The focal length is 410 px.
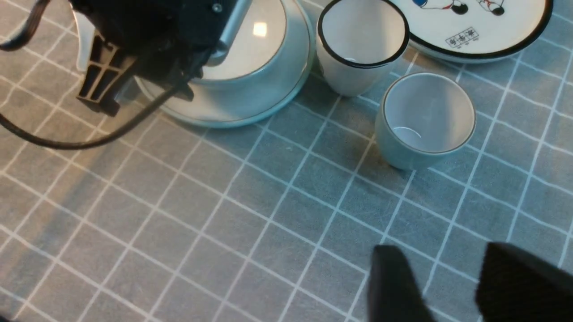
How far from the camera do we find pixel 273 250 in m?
0.36

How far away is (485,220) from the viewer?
0.37 metres

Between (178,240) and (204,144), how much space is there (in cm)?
9.2

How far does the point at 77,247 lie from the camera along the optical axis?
35.7 cm

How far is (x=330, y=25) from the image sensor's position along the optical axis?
35.6cm

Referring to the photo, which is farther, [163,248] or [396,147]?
[163,248]

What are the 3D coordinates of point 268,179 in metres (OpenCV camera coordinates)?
(-0.024, 0.010, 0.378)

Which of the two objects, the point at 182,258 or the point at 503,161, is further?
the point at 503,161

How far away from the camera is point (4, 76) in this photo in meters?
0.41

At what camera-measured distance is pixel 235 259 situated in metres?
0.35

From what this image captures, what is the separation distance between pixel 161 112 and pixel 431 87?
251mm

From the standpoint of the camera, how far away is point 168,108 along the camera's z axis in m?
0.39

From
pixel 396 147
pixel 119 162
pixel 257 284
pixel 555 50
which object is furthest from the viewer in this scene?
pixel 555 50

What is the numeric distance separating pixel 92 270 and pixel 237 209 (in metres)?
0.13

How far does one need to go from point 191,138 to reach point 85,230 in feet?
0.41

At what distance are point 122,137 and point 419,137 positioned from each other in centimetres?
28.3

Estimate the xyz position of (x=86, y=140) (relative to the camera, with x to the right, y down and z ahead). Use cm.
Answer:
(-19.7, -2.7, 38.7)

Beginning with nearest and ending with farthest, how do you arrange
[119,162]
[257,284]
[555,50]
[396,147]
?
[396,147] < [257,284] < [119,162] < [555,50]

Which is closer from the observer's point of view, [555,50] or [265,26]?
[265,26]

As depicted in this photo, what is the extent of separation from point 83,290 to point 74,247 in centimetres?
3.8

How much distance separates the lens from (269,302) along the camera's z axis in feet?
1.13

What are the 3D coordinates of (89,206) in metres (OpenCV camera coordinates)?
(-0.184, 0.035, 0.367)

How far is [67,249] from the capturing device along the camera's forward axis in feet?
1.17
